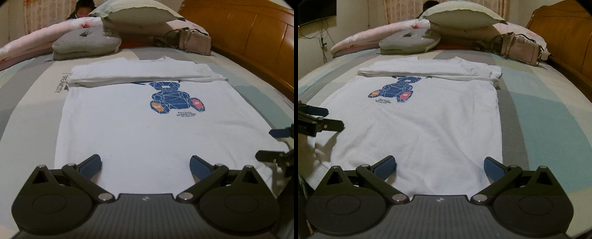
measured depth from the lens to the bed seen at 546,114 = 0.215 metres
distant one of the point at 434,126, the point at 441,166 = the point at 434,126
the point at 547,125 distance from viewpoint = 0.190 metres
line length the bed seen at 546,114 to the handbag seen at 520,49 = 0.519 metres
